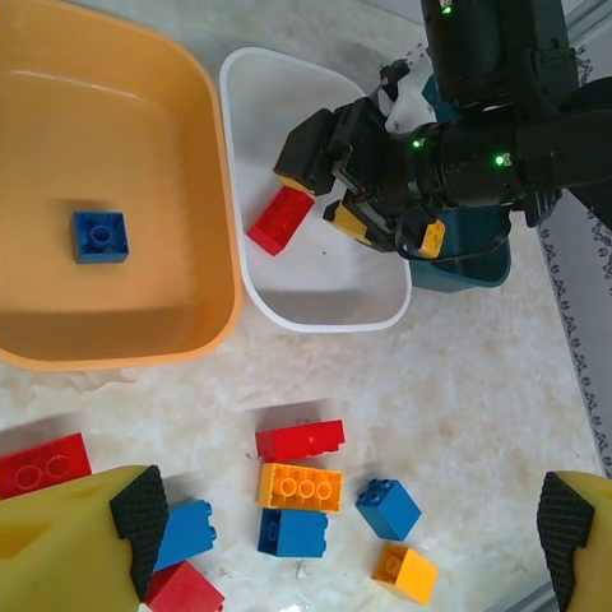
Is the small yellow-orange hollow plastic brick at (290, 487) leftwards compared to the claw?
yes
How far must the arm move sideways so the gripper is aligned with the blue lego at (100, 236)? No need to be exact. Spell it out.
eighteen centimetres left
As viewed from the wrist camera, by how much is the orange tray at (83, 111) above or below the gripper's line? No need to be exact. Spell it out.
four centimetres up
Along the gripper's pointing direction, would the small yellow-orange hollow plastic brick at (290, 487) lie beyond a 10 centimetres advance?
yes
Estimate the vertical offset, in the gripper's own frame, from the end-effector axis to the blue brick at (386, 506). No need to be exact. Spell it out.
twenty-five centimetres down
